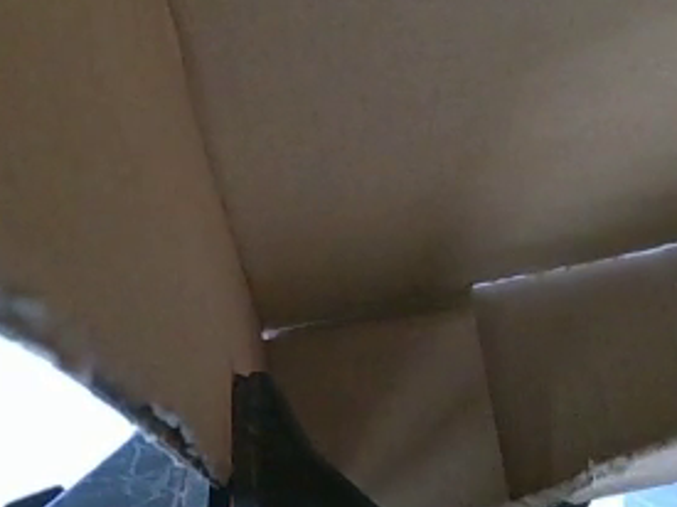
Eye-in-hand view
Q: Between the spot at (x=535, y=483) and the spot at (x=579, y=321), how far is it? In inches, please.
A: 1.7 in
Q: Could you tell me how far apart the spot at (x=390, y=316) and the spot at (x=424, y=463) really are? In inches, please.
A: 1.5 in
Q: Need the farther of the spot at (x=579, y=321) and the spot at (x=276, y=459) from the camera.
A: The spot at (x=579, y=321)
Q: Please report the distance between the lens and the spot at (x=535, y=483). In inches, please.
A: 9.6 in
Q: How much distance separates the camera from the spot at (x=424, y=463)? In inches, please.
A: 9.7 in
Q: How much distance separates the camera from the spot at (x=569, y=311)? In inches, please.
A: 9.8 in
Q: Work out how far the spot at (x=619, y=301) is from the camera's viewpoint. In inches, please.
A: 9.8 in
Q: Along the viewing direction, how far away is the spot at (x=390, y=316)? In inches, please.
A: 9.8 in
